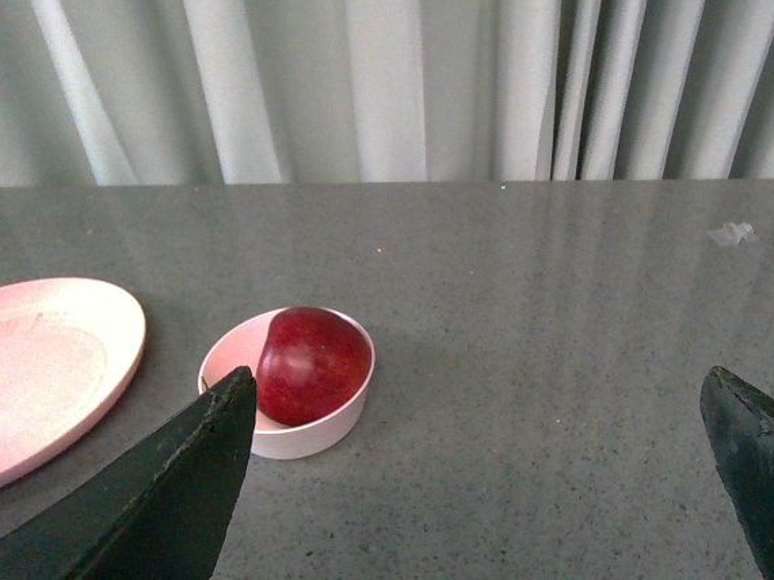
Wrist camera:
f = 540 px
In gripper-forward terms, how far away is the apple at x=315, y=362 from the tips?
19.4 cm.

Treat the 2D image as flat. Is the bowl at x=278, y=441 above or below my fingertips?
Below.

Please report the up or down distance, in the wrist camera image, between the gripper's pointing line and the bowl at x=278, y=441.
Down 20.3 cm.

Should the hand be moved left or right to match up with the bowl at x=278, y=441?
Left.

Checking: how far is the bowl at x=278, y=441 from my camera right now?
34.4 cm.

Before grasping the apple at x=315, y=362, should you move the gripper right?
No.

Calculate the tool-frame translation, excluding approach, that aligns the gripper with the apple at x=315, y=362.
Left 8.6 cm and down 16.2 cm.

